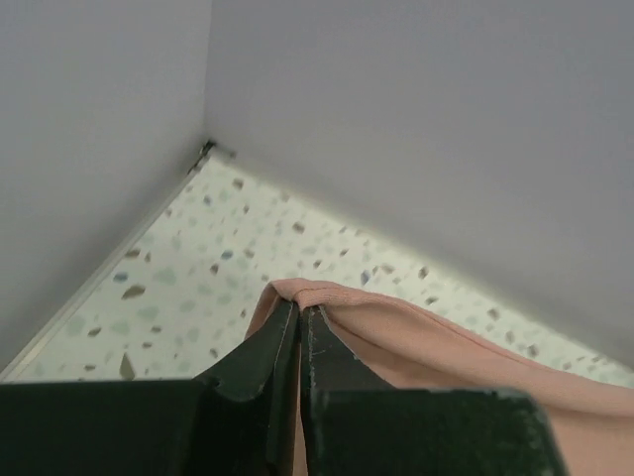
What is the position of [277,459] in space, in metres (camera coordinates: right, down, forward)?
(-0.008, 0.038, 0.067)

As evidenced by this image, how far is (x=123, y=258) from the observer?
484mm

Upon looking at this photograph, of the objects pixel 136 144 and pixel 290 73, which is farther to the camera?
pixel 290 73

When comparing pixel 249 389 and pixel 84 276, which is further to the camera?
pixel 84 276

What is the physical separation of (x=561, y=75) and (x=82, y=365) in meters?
0.581

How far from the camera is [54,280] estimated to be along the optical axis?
423 mm

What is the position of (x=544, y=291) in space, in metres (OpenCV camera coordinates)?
(0.352, 0.079, 0.611)

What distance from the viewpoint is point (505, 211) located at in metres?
0.530

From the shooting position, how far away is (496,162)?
18.94 inches

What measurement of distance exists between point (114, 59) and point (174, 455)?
1.378ft

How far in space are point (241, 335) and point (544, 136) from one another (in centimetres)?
42.6

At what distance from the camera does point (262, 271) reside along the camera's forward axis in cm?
52.9

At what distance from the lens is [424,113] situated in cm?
47.1

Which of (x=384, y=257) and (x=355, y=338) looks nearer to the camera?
(x=355, y=338)

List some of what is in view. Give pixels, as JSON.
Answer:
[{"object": "pink hem", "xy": [396, 332]}]

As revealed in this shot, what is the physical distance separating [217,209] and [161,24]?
0.798 feet

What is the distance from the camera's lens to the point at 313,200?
621mm

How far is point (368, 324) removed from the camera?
150 millimetres
